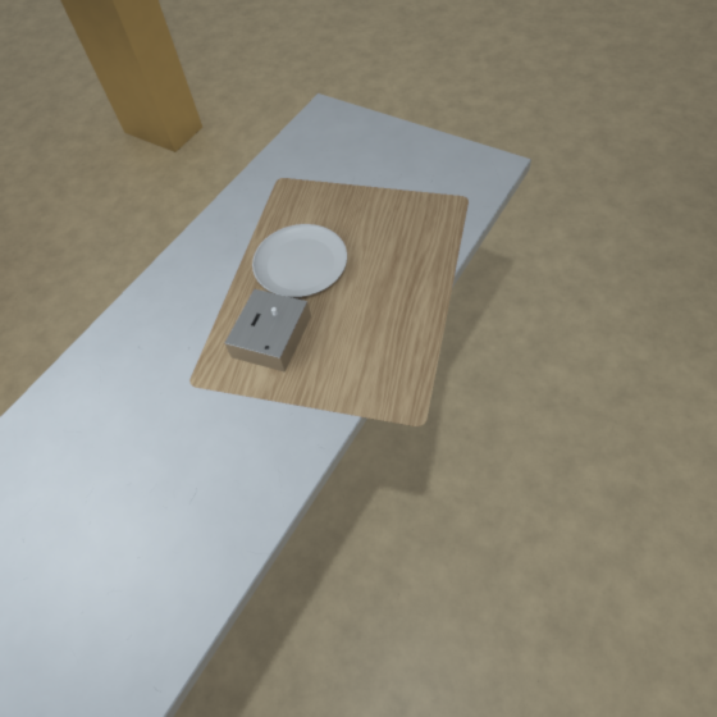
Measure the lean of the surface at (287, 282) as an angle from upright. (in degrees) 88
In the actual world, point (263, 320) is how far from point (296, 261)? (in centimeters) 16.6
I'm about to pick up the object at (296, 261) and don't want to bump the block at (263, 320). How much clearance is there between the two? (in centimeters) 1.9
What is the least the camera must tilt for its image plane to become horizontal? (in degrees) 32
